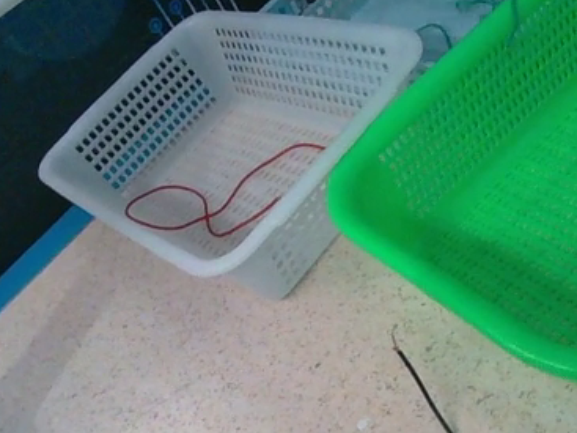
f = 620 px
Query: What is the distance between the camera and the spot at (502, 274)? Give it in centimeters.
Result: It's roughly 44.1 centimeters from the lens.
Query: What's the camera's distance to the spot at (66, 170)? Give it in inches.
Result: It's about 25.9 inches away.
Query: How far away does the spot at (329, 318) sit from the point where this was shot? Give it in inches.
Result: Depth: 19.2 inches.
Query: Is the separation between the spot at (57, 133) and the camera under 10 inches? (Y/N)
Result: N
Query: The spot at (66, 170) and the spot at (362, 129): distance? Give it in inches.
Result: Somewhere around 13.9 inches.
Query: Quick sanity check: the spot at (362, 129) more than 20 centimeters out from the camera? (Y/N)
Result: Y
